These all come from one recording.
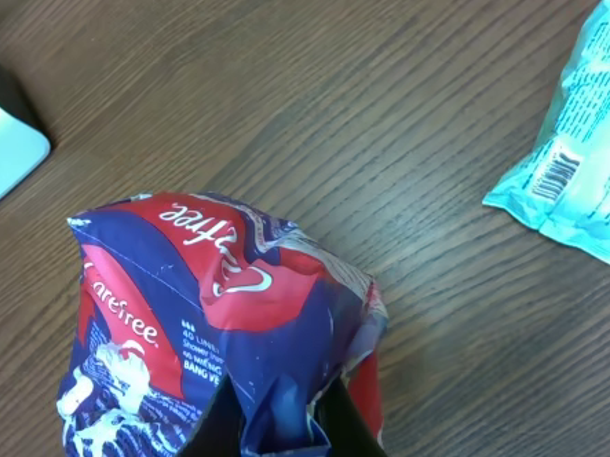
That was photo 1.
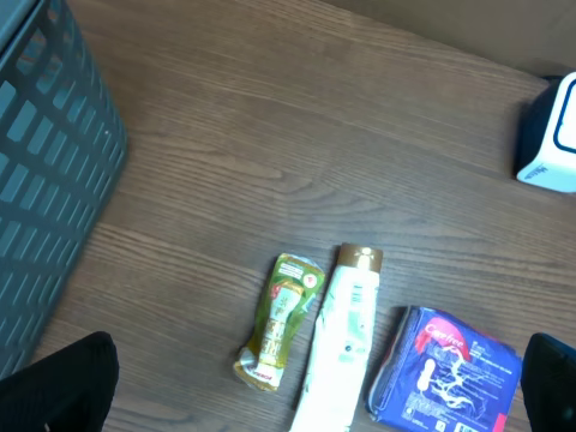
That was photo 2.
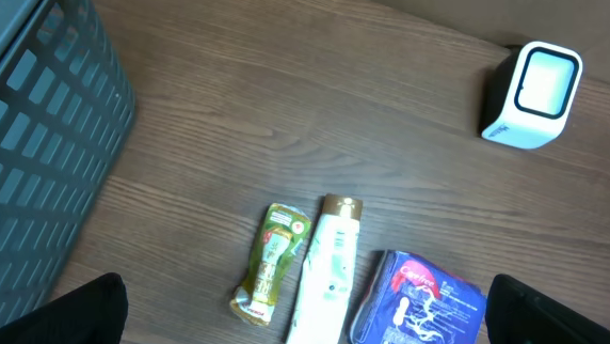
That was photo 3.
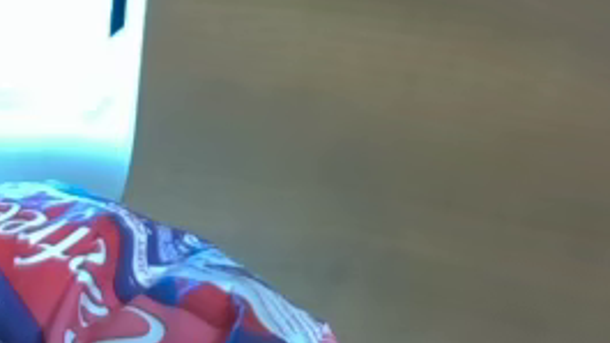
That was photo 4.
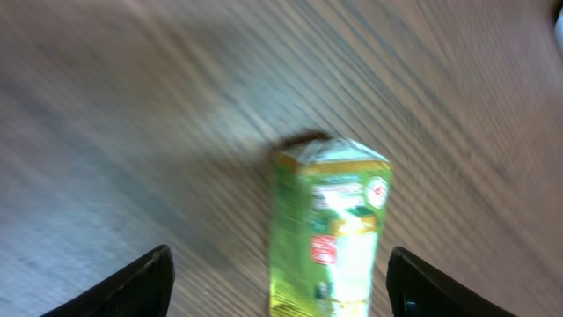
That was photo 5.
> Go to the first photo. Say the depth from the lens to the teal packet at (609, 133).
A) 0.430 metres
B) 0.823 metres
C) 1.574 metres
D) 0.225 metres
D) 0.225 metres
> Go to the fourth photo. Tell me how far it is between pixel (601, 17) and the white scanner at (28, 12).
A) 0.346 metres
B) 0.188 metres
A) 0.346 metres
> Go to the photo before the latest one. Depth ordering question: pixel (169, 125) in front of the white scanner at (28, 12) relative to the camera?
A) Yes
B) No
B) No
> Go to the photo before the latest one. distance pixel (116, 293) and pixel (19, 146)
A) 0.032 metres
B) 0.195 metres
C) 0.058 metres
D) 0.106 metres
B) 0.195 metres
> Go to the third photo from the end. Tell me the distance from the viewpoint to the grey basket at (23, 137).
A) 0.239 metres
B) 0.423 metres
A) 0.239 metres
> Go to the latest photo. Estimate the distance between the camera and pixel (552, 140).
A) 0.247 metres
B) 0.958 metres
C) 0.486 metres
A) 0.247 metres
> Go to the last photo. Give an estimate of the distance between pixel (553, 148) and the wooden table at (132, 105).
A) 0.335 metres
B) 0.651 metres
A) 0.335 metres
